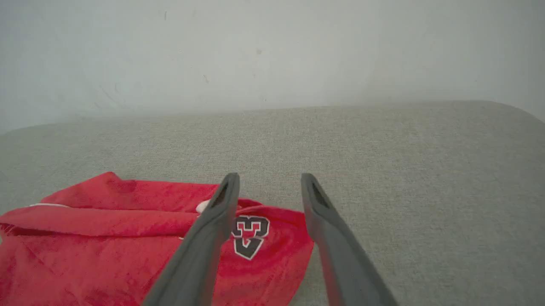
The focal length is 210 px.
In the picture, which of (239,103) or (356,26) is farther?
(239,103)

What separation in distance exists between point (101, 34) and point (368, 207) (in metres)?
0.534

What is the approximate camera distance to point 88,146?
13.45 inches

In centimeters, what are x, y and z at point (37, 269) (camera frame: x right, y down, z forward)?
(-19.7, 10.0, 16.6)

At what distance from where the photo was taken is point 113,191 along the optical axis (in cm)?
23.7

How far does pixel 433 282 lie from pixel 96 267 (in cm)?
27.6

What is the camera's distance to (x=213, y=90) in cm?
47.0

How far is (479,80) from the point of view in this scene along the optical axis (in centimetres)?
39.7

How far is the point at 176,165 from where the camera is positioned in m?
0.283

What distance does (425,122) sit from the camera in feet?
0.963

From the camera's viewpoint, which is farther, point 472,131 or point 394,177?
point 472,131

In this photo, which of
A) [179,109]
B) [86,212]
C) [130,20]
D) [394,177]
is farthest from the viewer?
[179,109]

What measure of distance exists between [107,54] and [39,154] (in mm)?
225

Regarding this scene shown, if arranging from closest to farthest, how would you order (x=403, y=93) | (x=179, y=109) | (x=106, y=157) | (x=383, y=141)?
(x=383, y=141)
(x=106, y=157)
(x=403, y=93)
(x=179, y=109)

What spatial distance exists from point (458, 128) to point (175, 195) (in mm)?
380

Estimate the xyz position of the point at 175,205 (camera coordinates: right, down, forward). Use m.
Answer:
(-0.103, 0.058, 0.228)

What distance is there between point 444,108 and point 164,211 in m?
0.406

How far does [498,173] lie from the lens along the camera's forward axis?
0.754ft

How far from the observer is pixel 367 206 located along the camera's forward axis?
0.704 ft

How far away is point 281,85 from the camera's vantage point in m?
0.444

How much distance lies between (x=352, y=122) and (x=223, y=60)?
0.899 ft

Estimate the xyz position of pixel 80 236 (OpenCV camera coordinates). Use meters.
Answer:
(-0.172, 0.076, 0.185)
